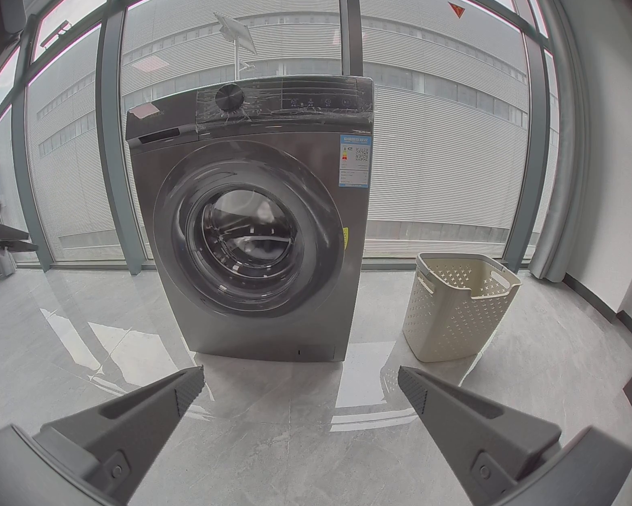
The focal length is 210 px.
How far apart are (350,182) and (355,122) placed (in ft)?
0.415

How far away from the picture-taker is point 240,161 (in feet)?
1.390

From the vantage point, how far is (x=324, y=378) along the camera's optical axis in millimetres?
647

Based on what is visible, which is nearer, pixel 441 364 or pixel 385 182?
pixel 441 364

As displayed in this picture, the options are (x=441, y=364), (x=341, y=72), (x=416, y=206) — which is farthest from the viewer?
(x=416, y=206)

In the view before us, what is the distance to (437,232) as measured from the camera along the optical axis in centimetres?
138.1

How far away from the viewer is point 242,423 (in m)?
0.477

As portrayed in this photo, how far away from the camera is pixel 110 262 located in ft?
4.129

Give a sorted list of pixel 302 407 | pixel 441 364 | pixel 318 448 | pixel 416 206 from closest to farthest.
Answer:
pixel 318 448, pixel 302 407, pixel 441 364, pixel 416 206

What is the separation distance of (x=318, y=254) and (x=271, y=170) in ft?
0.744

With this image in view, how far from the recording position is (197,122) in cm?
36.5

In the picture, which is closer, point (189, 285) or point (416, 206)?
point (189, 285)

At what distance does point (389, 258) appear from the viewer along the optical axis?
1.424 meters

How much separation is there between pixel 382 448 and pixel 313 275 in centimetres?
52.8

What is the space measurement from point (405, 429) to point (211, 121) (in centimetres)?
94.0

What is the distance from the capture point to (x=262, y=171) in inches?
17.17

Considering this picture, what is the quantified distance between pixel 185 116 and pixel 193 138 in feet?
0.182

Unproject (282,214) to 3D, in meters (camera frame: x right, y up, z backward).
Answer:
(-0.082, 0.094, -0.504)

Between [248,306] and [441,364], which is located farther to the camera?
[441,364]

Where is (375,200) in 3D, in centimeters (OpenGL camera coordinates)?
(36.3, 32.1, -124.9)

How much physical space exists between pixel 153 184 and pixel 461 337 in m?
1.067

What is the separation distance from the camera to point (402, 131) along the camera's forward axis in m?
1.073

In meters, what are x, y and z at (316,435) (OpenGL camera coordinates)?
(0.011, -0.509, -0.468)
